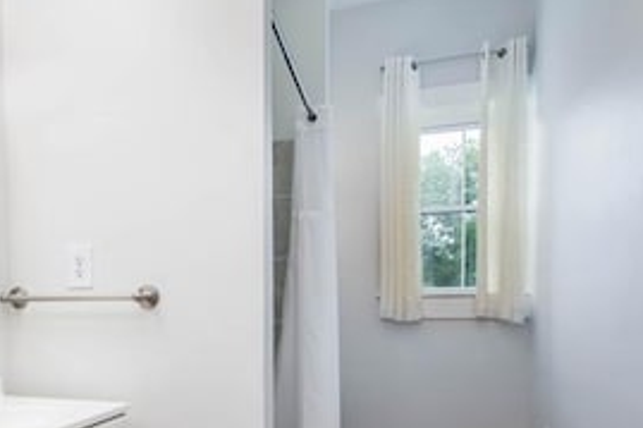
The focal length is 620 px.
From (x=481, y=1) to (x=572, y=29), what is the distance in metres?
1.06

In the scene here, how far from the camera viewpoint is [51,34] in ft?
6.08

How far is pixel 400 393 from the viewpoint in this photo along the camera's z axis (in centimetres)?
403

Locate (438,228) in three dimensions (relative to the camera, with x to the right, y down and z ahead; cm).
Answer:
(65, 12, 419)

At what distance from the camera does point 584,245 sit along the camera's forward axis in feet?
9.82

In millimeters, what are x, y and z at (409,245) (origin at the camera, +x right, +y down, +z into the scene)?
(474, 213, 4014)

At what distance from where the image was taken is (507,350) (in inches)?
157

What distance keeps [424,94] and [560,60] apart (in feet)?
2.88

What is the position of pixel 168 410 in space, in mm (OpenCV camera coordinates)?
(-427, 551, 1657)

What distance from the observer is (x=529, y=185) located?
3.98 meters

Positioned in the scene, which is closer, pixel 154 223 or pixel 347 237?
pixel 154 223

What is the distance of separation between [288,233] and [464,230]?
53.1 inches

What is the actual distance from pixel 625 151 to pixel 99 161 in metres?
1.80

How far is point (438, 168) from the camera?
4.24 m

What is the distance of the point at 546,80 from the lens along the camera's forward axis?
12.5ft

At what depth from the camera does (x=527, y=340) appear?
397 centimetres

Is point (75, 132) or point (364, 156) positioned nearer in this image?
point (75, 132)

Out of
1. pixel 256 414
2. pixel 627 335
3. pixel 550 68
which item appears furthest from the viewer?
pixel 550 68

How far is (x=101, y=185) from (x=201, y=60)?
0.44 meters

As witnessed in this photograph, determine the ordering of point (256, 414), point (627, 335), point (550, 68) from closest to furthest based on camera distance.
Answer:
point (256, 414) → point (627, 335) → point (550, 68)

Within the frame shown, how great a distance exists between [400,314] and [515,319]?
604mm

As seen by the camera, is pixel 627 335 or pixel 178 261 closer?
pixel 178 261

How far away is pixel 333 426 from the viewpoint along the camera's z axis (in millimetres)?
2947
